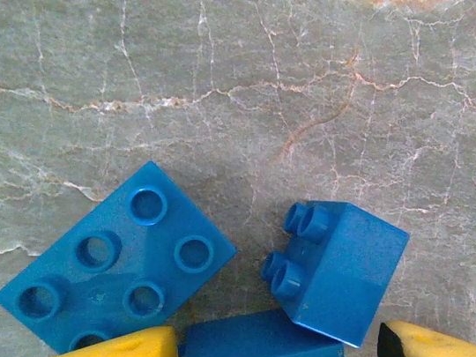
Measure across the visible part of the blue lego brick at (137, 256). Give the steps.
Physical size: about 4.6 cm
Edge pixels: (42, 340), (196, 206)
Size in pixels = sqrt((196 - 42)^2 + (340 - 206)^2) = 204 px
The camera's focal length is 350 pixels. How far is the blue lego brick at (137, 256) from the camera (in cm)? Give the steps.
Depth = focal length * physical size / size in pixels = 350 * 4.6 / 204 = 7.9 cm
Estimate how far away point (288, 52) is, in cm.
10.9
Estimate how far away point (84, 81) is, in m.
0.097
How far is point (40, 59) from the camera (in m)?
0.094
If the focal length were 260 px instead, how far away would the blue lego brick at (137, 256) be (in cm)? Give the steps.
Depth = focal length * physical size / size in pixels = 260 * 4.6 / 204 = 5.9 cm
